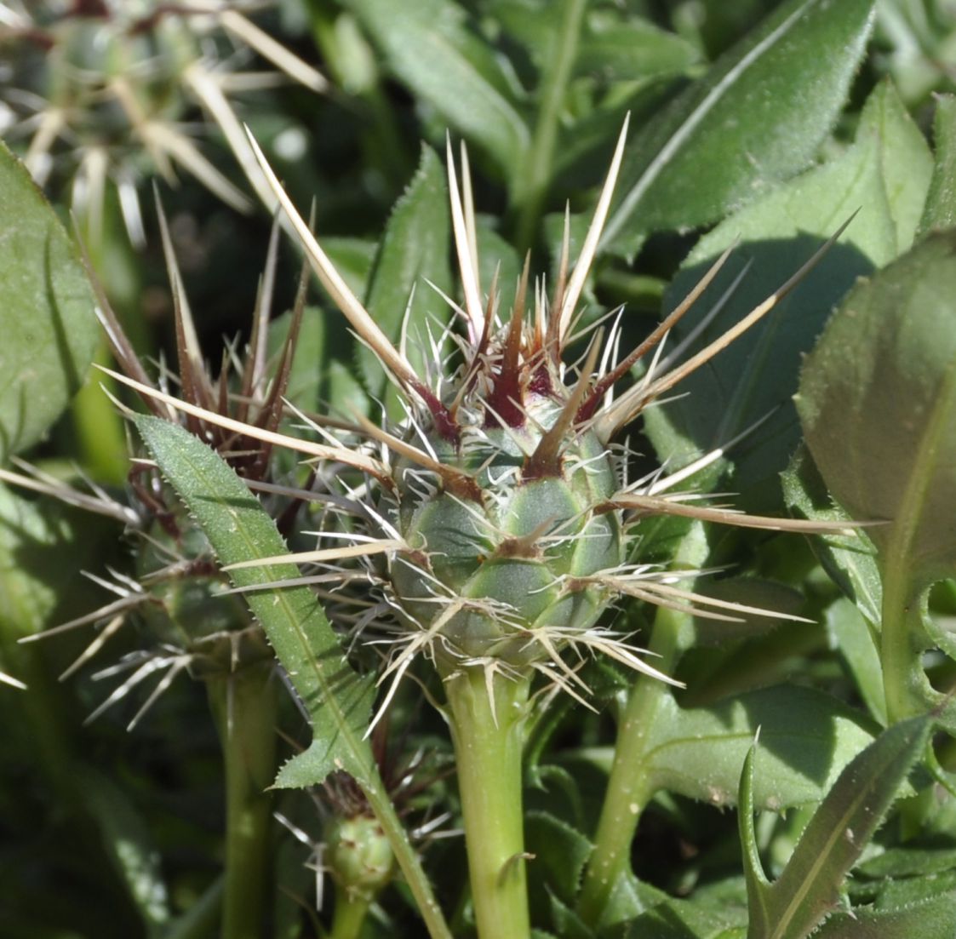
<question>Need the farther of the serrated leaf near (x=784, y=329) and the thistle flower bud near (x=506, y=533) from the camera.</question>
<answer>The serrated leaf</answer>
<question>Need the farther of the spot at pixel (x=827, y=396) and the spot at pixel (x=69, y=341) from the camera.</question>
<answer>The spot at pixel (x=69, y=341)</answer>
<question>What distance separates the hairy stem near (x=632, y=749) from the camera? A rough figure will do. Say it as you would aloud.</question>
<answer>Seventeen centimetres</answer>
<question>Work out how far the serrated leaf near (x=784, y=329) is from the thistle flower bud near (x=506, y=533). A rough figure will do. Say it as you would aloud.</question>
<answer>Four centimetres</answer>
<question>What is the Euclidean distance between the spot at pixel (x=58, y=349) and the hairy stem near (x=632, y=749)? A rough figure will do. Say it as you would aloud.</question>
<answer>Six centimetres</answer>
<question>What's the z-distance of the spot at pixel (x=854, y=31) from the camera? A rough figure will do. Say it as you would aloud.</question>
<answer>Nineteen centimetres</answer>
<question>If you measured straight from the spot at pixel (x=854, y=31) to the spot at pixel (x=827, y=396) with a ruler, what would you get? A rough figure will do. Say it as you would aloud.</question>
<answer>Six centimetres</answer>
